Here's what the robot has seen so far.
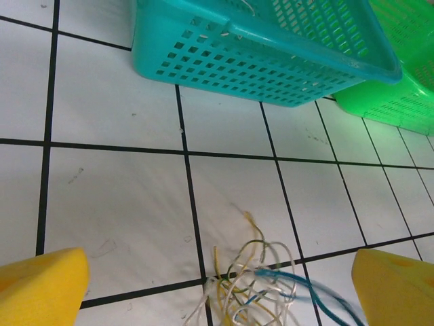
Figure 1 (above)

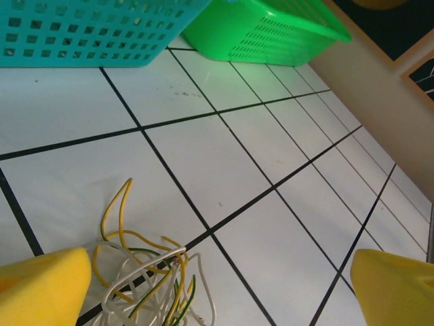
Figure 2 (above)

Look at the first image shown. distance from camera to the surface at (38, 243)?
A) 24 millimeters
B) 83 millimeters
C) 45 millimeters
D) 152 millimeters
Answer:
D
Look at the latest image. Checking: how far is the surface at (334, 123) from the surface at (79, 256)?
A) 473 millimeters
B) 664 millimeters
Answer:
A
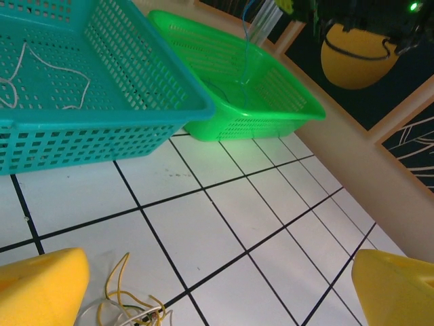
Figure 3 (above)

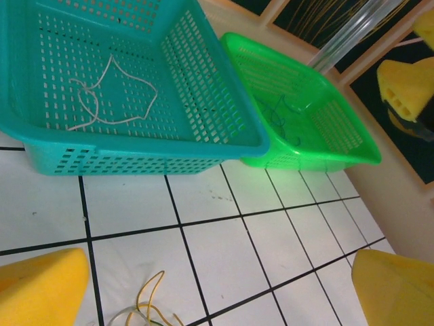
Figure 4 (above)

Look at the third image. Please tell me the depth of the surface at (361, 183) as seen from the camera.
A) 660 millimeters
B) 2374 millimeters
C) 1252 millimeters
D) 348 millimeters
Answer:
A
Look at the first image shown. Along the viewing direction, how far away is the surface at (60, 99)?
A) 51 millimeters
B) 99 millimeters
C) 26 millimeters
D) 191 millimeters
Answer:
D
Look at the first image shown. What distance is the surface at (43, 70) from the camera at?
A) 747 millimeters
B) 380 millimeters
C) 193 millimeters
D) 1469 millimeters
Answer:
C
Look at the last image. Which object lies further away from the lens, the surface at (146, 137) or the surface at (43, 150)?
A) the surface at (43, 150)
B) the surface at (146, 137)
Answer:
B
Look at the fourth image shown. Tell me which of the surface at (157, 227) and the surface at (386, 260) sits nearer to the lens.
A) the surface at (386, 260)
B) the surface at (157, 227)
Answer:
A
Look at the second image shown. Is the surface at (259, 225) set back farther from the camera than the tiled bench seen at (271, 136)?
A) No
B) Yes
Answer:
A
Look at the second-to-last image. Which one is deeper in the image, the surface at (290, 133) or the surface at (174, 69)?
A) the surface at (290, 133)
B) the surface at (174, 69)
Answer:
A
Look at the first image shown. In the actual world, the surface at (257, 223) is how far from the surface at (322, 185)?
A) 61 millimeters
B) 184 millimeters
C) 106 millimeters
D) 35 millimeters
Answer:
C
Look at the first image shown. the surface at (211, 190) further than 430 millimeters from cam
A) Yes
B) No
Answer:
B
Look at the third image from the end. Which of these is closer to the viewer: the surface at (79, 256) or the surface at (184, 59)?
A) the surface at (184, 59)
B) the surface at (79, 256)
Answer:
B
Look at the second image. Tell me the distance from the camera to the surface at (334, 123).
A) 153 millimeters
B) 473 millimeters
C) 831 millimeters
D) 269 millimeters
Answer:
B
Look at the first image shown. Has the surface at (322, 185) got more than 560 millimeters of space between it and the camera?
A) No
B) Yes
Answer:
A
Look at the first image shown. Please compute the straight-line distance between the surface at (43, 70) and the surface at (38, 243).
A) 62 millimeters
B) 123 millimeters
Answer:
B
